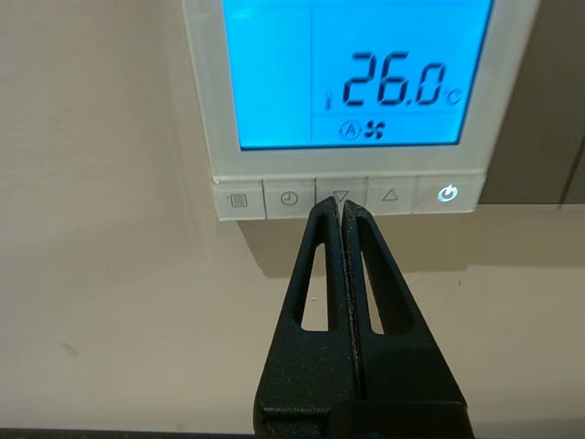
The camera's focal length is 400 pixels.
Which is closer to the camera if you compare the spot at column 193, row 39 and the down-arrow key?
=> the spot at column 193, row 39
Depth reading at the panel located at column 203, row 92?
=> ~10.6 cm
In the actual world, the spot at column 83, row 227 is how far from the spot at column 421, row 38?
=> ~13.6 cm
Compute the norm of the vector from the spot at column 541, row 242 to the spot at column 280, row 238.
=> ~11.0 cm
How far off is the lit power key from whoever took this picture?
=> ~12.5 cm
